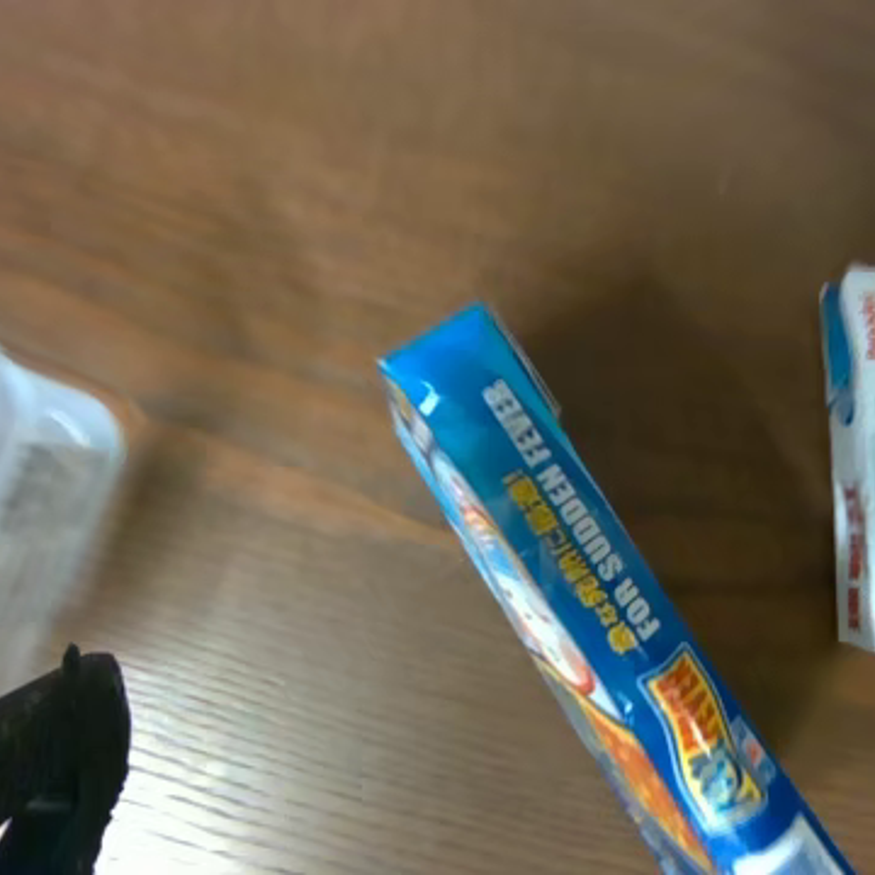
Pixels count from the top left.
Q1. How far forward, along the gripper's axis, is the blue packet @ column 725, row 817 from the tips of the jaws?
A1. Close to 1.4 in.

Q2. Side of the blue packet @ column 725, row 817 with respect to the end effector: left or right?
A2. Going by the photo, right.

